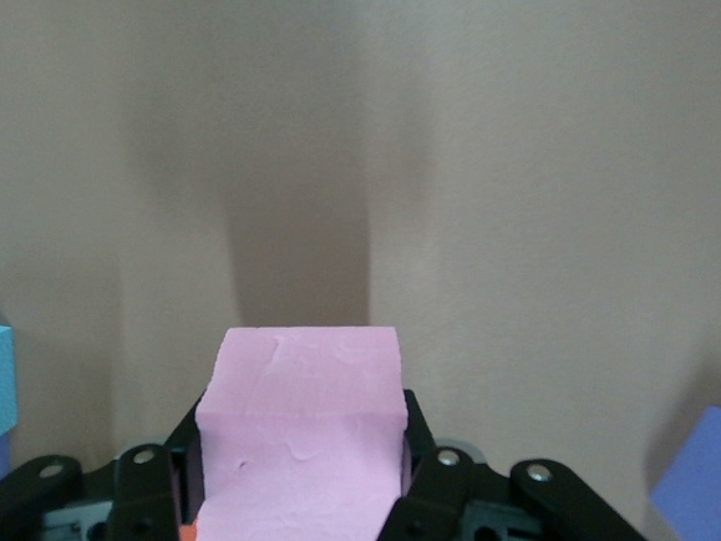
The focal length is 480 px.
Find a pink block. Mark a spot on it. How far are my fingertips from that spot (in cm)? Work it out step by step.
Where the fingertips would meet: pixel (308, 429), depth ≈ 16.4 cm
Pink block: pixel (303, 410), depth ≈ 13.0 cm
Forward = object depth - fingertip depth = 13.0 - 16.4 = -3.4 cm
Right of the fingertips ≈ 0.1 cm
Down from the fingertips ≈ -1.8 cm
Distance = sqrt(forward^2 + right^2 + down^2) = sqrt((-3.4)^2 + 0.1^2 + (-1.8)^2) = 3.8 cm
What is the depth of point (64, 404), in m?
0.272
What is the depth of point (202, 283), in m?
0.251
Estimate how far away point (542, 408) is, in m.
0.248
